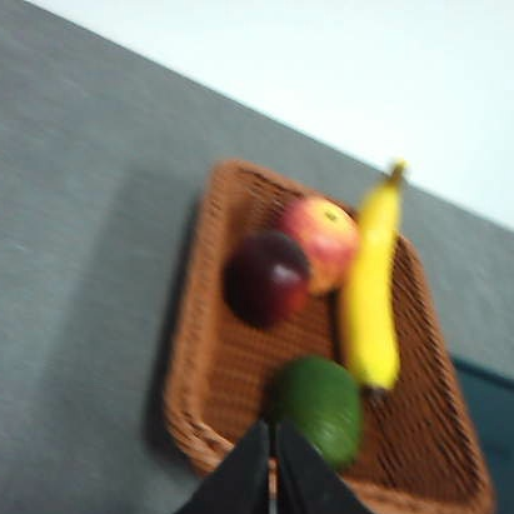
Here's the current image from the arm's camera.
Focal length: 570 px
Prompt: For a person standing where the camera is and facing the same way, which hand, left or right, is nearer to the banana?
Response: Right

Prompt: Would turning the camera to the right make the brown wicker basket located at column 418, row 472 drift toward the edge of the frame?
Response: No

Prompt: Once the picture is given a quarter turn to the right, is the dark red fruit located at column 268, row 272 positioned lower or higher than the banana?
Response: Higher

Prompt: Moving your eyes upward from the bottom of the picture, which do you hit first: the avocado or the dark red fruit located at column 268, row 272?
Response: The avocado

